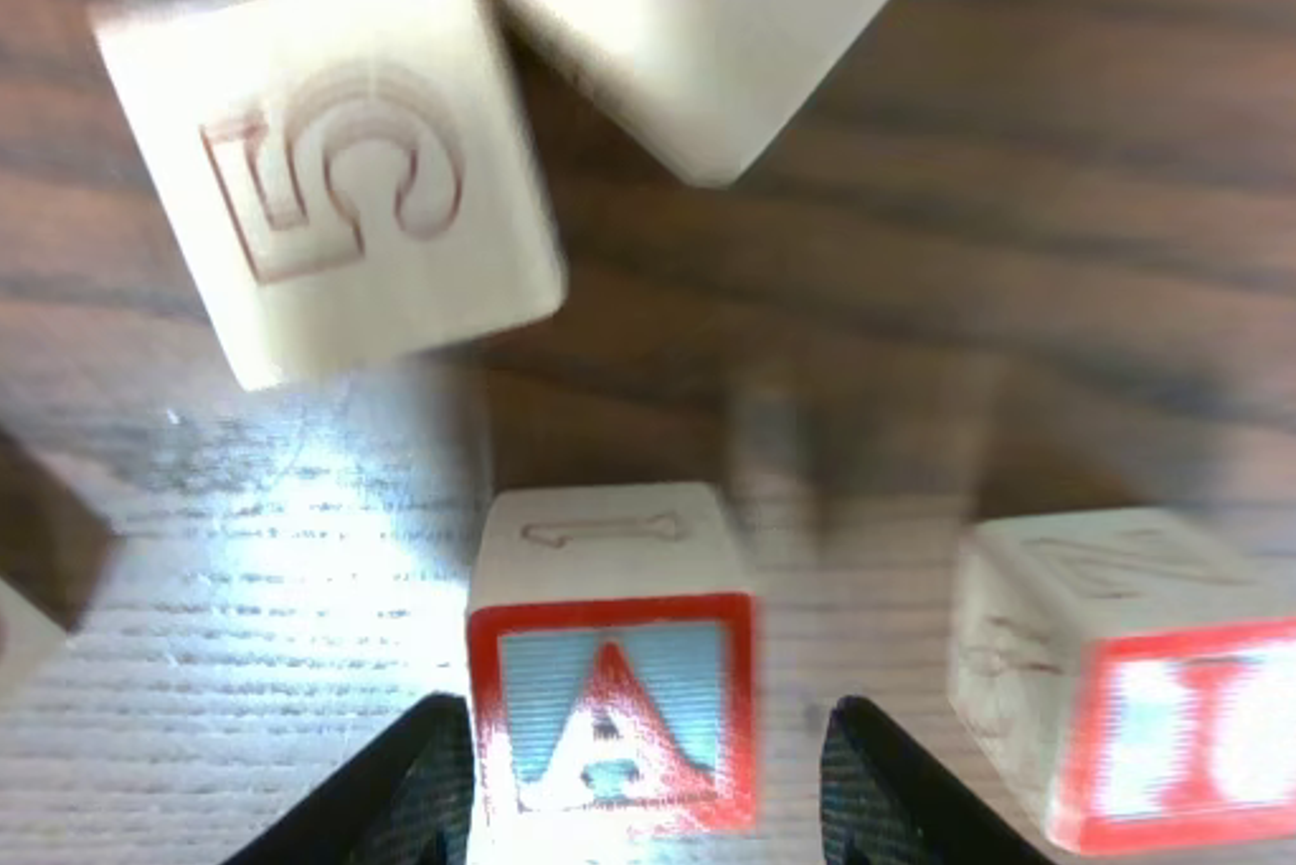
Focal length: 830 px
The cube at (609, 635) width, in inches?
About 1.1 inches.

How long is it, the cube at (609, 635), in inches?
About 1.6 inches.

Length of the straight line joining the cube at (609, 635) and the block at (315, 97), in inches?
About 2.1 inches.

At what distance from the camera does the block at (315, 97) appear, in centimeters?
About 6.4 centimeters.

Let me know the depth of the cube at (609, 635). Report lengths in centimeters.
About 8.2 centimeters.

